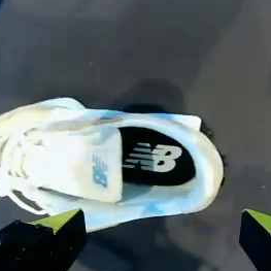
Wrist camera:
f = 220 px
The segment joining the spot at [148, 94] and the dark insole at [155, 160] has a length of 82 mm.
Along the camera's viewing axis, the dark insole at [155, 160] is 216 mm out.
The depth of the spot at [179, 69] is 246 mm.
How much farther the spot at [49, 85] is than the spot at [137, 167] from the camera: 43 mm.
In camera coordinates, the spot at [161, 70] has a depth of 249 mm.
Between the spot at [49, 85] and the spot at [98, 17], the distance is 106 mm.
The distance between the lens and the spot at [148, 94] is 252 mm.
